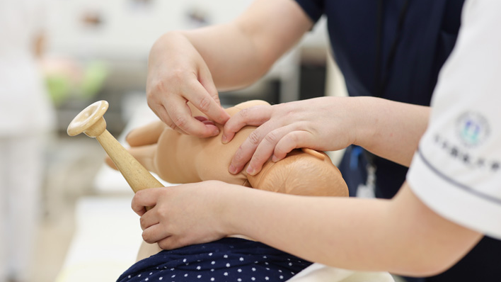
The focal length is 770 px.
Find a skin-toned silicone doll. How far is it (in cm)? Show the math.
Pixel: (219, 156)
Endpoints: (127, 141), (344, 181)
Span in the image = √((344 - 127)² + (181 - 141)²) = 221 px
Physical span ≈ 26.0 cm
Distance from the camera = focal length · physical span / span in the image = 770 · 26.0 / 221 = 90.6 cm
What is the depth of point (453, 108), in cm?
65.6
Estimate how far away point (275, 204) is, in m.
0.754
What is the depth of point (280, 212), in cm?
74.9
